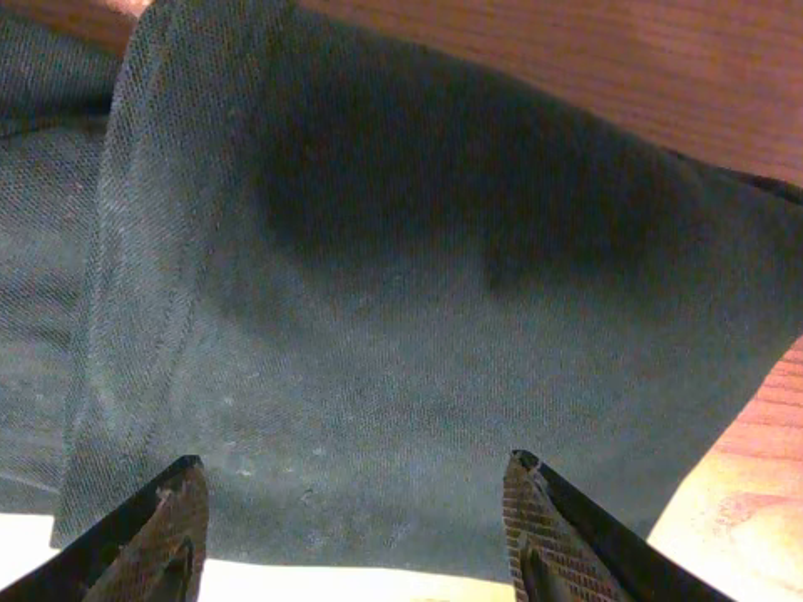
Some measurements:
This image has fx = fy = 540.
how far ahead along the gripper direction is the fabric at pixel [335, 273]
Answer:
About 0.069 meters along the axis.
